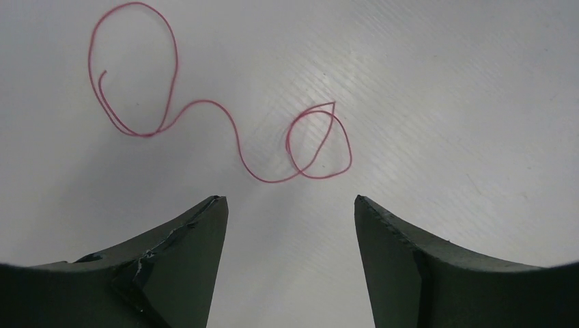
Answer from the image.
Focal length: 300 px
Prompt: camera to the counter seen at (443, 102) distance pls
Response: 23.4 centimetres

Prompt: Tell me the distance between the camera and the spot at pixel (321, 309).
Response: 25.8 centimetres

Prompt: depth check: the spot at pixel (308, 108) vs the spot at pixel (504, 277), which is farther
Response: The spot at pixel (308, 108)

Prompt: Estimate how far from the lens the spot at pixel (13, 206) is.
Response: 21.7 centimetres

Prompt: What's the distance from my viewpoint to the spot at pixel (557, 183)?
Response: 26.0 centimetres

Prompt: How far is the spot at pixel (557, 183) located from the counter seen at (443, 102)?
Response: 13.8 centimetres

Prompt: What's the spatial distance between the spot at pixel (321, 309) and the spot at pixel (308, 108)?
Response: 17.4 centimetres

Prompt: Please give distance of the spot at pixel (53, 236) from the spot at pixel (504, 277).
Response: 28.2 centimetres

